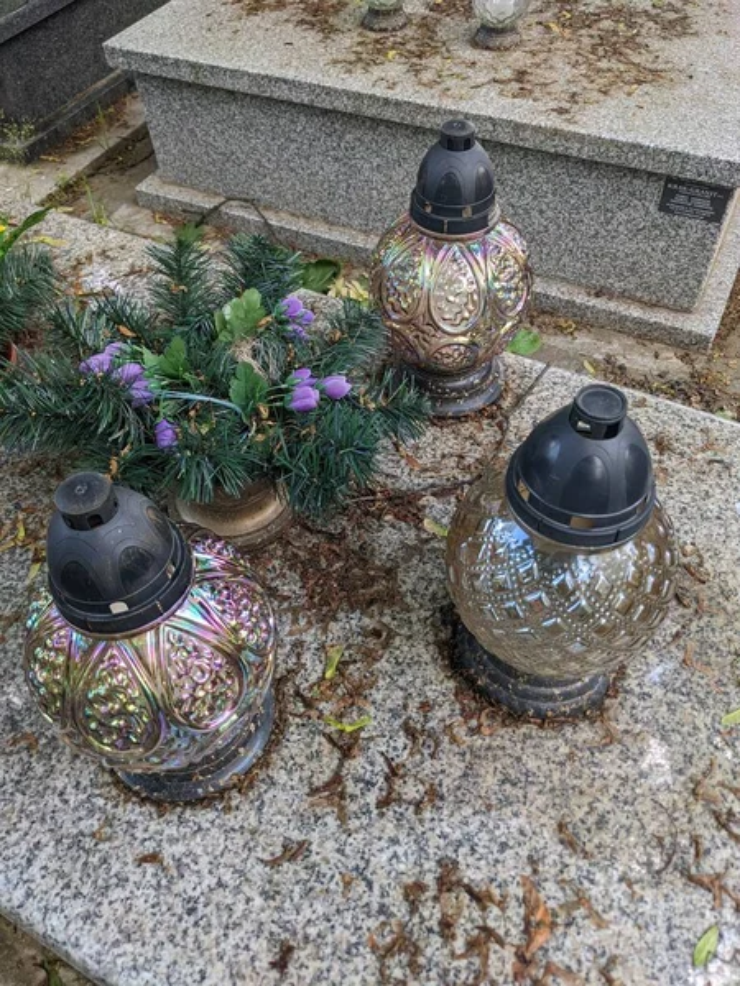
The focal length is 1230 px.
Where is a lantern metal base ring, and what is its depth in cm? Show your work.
Position in the image: (525, 684)
Endpoints: (453, 656), (596, 709)
Size in the image = sqrt((596 - 453)^2 + (709 - 656)^2) = 153 px
Actual size ≈ 12.3 cm
Depth = focal length * actual size / size in the image = 1230 * 12.3 / 153 = 98.9 cm
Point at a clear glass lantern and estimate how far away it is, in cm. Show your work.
Position in the image: (563, 562)
Endpoints: (523, 710), (605, 388)
Size in the image = sqrt((605 - 523)^2 + (710 - 388)^2) = 332 px
Actual size ≈ 23.4 cm
Depth = focal length * actual size / size in the image = 1230 * 23.4 / 332 = 86.7 cm
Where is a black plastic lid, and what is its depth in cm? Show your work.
Position in the image: (584, 474)
Endpoints: (559, 543), (614, 388)
Size in the image = sqrt((614 - 559)^2 + (543 - 388)^2) = 164 px
Actual size ≈ 10.8 cm
Depth = focal length * actual size / size in the image = 1230 * 10.8 / 164 = 81.0 cm
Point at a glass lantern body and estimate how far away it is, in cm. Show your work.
Position in the image: (160, 671)
Endpoints: (45, 717), (275, 628)
Size in the image = sqrt((275 - 45)^2 + (717 - 628)^2) = 247 px
Actual size ≈ 17.3 cm
Depth = focal length * actual size / size in the image = 1230 * 17.3 / 247 = 86.1 cm
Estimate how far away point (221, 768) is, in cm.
95.8
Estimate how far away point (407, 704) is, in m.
1.009
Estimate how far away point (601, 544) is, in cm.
82.7
